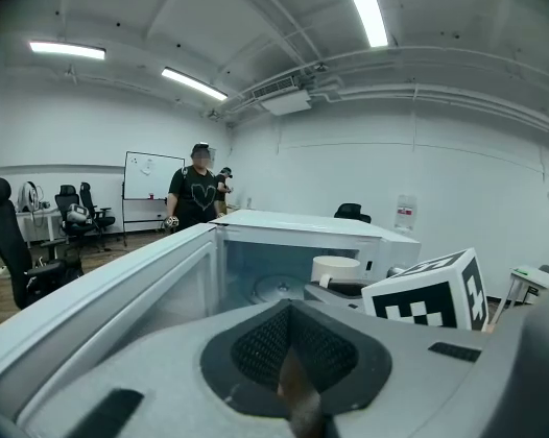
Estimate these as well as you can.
What's the camera's distance to the spot at x=183, y=254 in feet? Return JSON.
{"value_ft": 0.6}

What's the camera's distance to the spot at x=325, y=232 in feet? Return JSON.
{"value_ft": 1.0}

What's the camera's distance to the spot at x=175, y=162 in feet? Return JSON.
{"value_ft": 9.7}

What's the camera's distance to the spot at x=308, y=93 in feet? Return JSON.
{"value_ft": 7.2}

What's the camera's distance to the spot at x=415, y=222 in feet? Return JSON.
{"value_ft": 5.8}

What's the camera's distance to the spot at x=236, y=144 in feet? Return JSON.
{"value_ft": 13.9}

